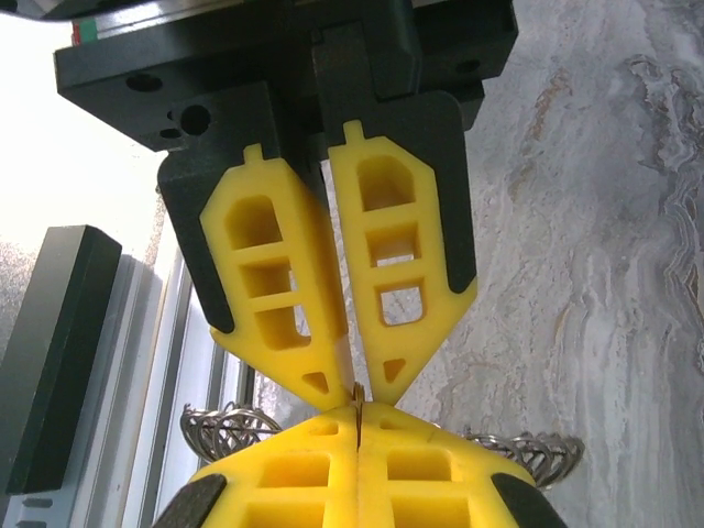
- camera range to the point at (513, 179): 290 millimeters
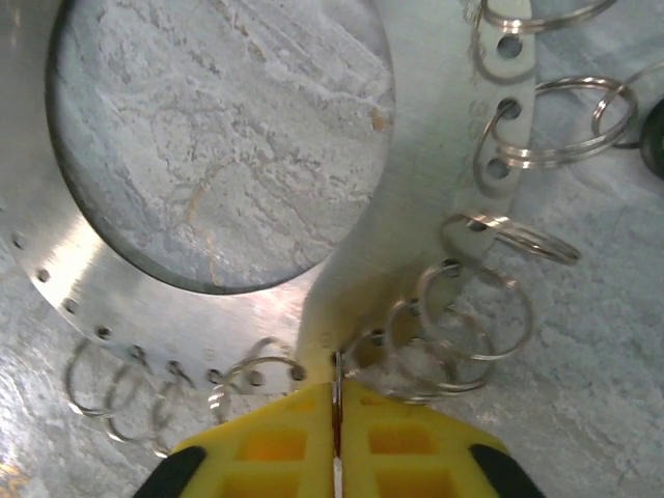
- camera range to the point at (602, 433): 89 millimeters
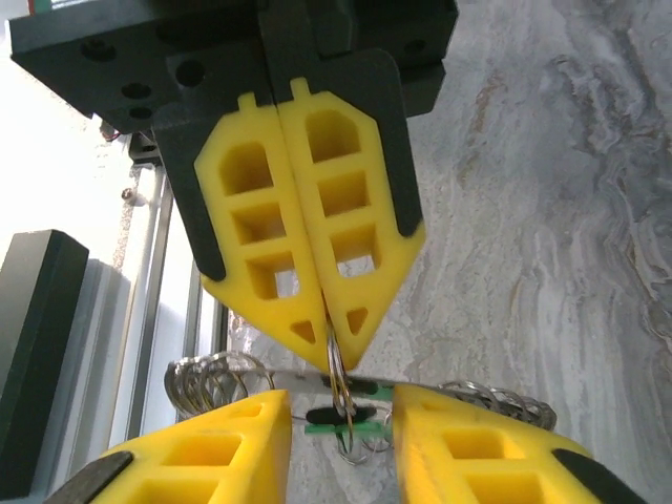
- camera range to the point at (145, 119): 111 millimeters
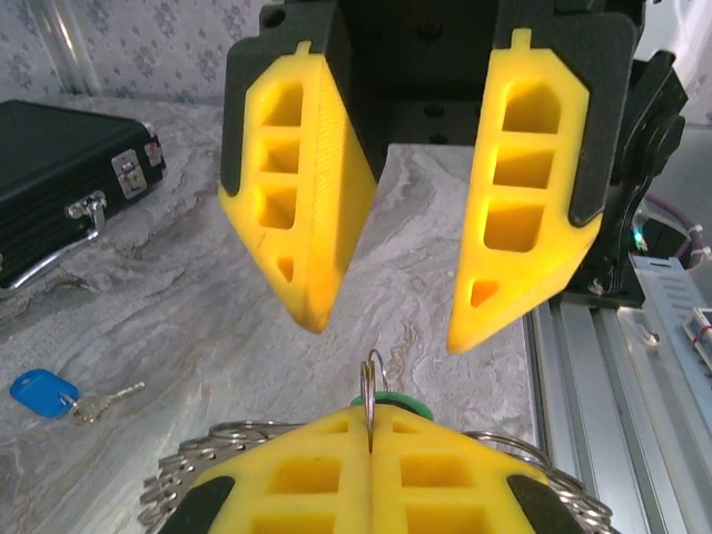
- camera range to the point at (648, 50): 541 millimeters
